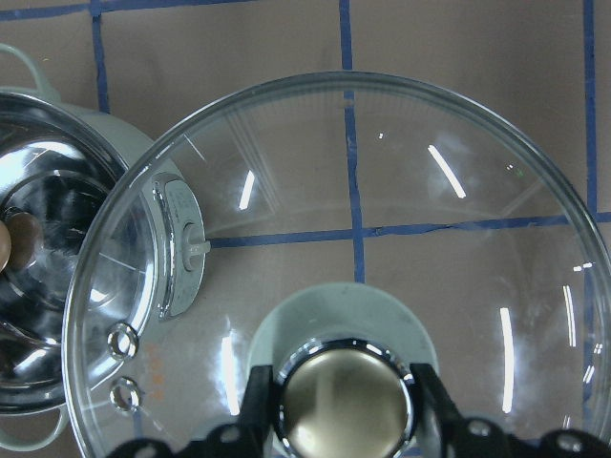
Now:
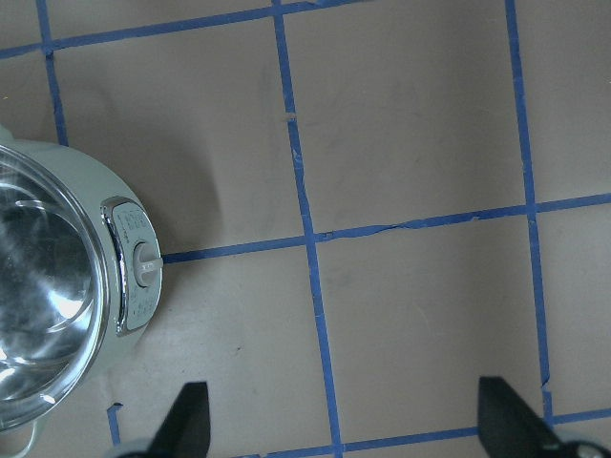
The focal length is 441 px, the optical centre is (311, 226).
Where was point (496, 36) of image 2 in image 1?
[571, 34]
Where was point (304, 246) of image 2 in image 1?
[351, 240]
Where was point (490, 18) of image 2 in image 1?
[566, 14]
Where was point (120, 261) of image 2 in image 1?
[170, 242]
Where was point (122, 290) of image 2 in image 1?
[170, 273]
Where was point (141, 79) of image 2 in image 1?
[193, 51]
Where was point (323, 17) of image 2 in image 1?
out of view
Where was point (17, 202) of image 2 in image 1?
[55, 171]
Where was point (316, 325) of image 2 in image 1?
hidden
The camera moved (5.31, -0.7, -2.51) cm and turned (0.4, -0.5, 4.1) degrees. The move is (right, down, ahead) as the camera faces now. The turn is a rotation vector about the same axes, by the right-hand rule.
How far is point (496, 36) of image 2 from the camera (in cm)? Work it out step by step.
In image 1: (571, 34)
Lens distortion: small
Without the rotation = (571, 34) rotated by (-0.4, 0.5, -4.1) degrees = (561, 18)
Parallax in x = 561 - 496 = 65 px
Pixels from centre = 561 - 311 = 250 px
Depth = (focal length * move right - pixels from centre * move ahead) / parallax = (441 * 5.31 - 250 * (-2.51)) / 65 = (2341.71 - (-627.5)) / 65 = 2969.21 / 65 = 45.7 cm
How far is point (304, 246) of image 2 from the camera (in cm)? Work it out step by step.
In image 1: (351, 240)
Lens distortion: small
Without the rotation = (351, 240) rotated by (-0.4, 0.5, -4.1) degrees = (356, 240)
Parallax in x = 356 - 304 = 52 px
Pixels from centre = 356 - 311 = 45 px
Depth = (focal length * move right - pixels from centre * move ahead) / parallax = (441 * 5.31 - 45 * (-2.51)) / 52 = (2341.71 - (-112.95)) / 52 = 2454.66 / 52 = 47.2 cm
